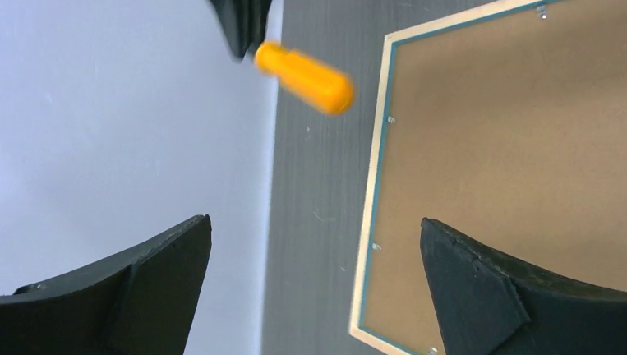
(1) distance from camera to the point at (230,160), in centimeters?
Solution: Approx. 70.5 cm.
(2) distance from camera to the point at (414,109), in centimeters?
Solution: Approx. 48.5 cm.
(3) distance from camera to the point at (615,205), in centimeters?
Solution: Approx. 30.1 cm.
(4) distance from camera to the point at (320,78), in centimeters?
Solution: Approx. 16.7 cm.
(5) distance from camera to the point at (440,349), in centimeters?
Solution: Approx. 40.6 cm.
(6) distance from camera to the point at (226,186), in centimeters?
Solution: Approx. 69.5 cm.
